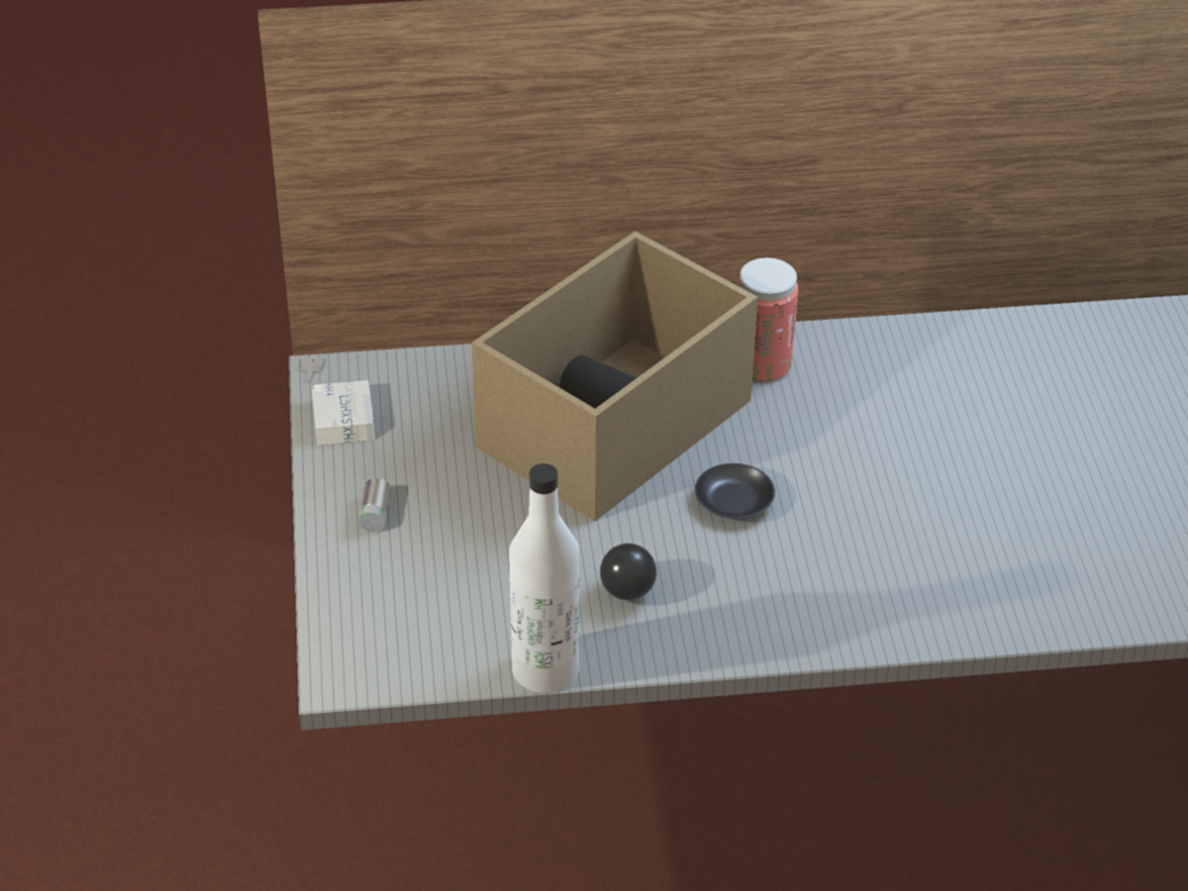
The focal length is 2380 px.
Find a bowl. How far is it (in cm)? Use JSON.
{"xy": [735, 490], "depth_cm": 291.3}
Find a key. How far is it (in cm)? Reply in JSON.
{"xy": [311, 366], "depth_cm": 308.3}
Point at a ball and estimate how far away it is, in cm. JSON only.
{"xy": [628, 571], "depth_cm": 273.3}
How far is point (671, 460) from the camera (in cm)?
295.4
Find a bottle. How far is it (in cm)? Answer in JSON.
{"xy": [544, 591], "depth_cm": 256.2}
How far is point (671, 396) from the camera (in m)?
2.88
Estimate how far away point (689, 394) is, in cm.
291.1
